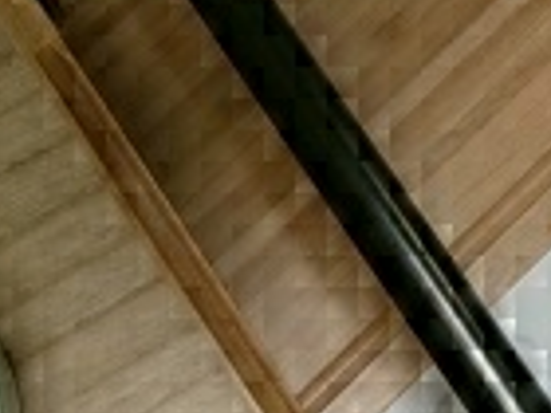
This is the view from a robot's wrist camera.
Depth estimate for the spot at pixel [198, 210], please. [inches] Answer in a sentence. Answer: The depth at the spot at pixel [198, 210] is 17 inches.
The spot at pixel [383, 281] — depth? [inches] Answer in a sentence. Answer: The distance between the camera and the spot at pixel [383, 281] comes out to 14 inches.
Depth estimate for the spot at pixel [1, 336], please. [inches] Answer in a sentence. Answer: From the viewpoint of this photo, the spot at pixel [1, 336] is 16 inches away.
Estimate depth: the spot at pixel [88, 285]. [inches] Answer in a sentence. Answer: From the viewpoint of this photo, the spot at pixel [88, 285] is 16 inches away.
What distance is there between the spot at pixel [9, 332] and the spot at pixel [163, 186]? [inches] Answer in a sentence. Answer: The distance separating the spot at pixel [9, 332] and the spot at pixel [163, 186] is roughly 3 inches.
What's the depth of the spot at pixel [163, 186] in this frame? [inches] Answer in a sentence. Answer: The distance between the camera and the spot at pixel [163, 186] comes out to 17 inches.
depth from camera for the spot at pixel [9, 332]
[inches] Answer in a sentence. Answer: The z-distance from the camera to the spot at pixel [9, 332] is 16 inches.
